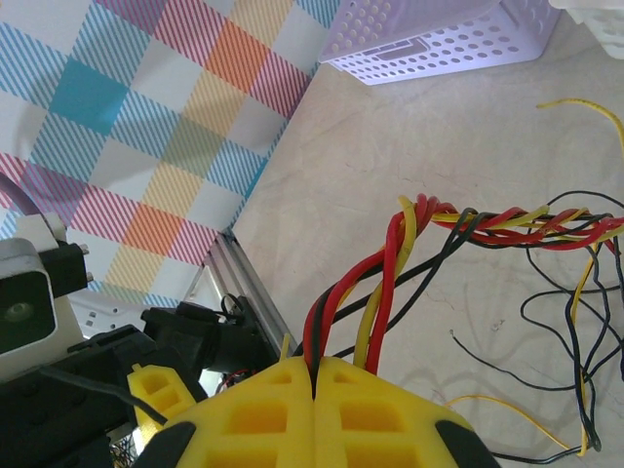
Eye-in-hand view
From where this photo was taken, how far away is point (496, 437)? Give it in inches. 10.1 in
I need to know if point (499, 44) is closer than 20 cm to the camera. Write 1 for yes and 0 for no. 0
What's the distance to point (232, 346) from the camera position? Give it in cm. 47.6 cm
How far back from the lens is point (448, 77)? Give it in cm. 40.4 cm
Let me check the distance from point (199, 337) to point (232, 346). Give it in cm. 5.4 cm
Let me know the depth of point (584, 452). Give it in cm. 21.8 cm
